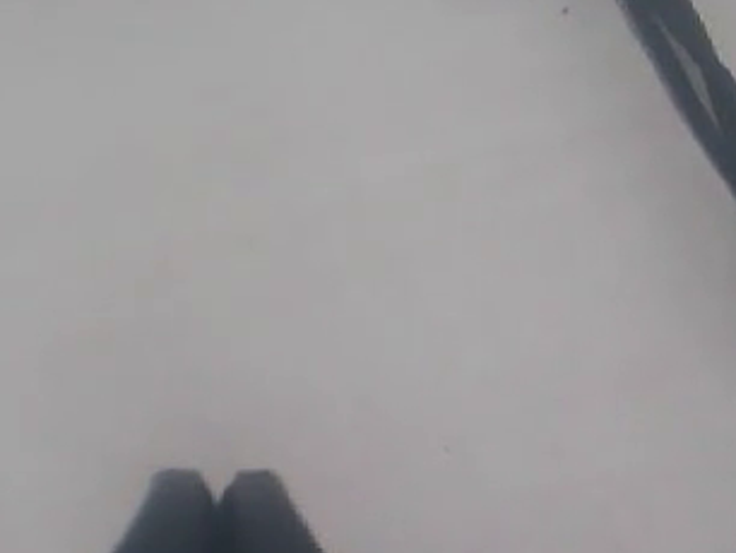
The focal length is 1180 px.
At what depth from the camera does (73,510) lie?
1.131ft

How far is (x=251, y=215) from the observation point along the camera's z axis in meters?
0.40

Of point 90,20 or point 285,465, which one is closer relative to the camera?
point 285,465

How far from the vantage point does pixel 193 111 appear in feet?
1.38

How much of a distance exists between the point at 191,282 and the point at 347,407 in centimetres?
6.8

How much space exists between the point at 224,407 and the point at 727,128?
0.610 ft

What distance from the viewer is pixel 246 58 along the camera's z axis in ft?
1.42

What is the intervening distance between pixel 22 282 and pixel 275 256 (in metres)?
0.09

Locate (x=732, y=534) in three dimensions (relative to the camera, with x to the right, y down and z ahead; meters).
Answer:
(0.098, 0.071, 0.341)

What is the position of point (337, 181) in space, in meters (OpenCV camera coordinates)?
(-0.010, -0.032, 0.404)

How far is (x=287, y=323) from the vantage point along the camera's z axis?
1.233 feet

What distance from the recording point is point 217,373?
367mm

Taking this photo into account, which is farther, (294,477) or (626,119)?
(626,119)

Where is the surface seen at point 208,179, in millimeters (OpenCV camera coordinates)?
(-55, -34, 406)

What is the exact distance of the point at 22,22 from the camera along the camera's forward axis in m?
0.45

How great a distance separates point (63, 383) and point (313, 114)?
131 mm

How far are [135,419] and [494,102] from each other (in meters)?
0.17

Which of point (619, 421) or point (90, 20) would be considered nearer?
point (619, 421)

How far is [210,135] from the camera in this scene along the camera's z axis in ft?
1.36

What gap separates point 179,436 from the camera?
35.7 cm

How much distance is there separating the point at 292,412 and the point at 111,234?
91mm
